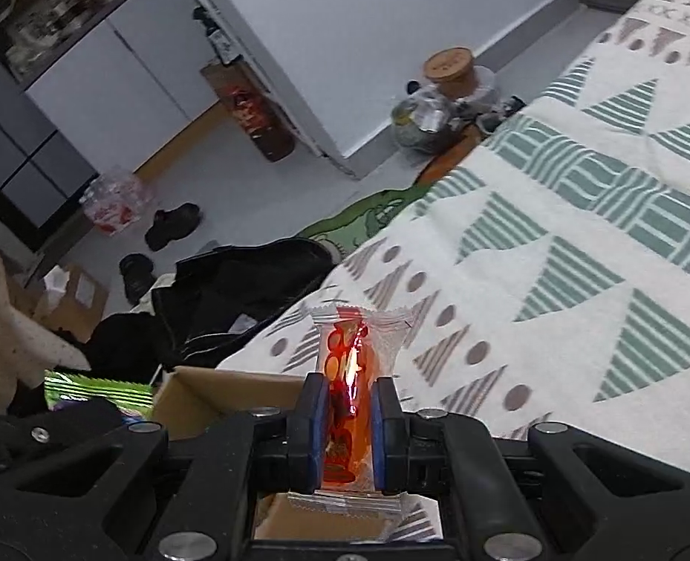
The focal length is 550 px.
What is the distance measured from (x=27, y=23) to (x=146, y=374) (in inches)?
82.80

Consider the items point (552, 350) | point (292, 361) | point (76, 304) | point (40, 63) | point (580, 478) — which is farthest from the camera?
point (40, 63)

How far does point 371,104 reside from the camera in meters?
1.434

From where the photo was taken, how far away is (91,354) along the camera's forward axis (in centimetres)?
131.4

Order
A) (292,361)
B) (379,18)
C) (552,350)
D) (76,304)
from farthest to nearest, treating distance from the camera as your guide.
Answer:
1. (76,304)
2. (379,18)
3. (292,361)
4. (552,350)

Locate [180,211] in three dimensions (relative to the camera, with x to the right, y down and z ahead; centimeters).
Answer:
(-56.3, -23.3, 183.6)

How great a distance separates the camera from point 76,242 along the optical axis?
2.575 m

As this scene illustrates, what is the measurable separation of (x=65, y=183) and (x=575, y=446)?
3.236m

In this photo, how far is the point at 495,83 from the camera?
53.11 inches

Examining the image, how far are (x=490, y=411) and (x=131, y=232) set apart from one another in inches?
84.02

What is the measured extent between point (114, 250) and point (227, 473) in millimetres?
2312

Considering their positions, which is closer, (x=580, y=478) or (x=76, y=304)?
(x=580, y=478)

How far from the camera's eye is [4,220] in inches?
107.83

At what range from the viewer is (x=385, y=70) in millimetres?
1398

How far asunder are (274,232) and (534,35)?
980 mm

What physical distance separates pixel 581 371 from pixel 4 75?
308.6cm

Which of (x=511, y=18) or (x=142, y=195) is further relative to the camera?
(x=142, y=195)

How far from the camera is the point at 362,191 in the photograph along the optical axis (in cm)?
147.1

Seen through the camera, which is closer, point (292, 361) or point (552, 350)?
point (552, 350)

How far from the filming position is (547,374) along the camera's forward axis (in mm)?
317

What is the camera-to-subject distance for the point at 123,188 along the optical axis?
220.4 cm

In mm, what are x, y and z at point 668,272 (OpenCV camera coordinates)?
(207, -3, 312)

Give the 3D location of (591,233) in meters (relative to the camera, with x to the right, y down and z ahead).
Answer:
(0.175, -0.032, 0.367)
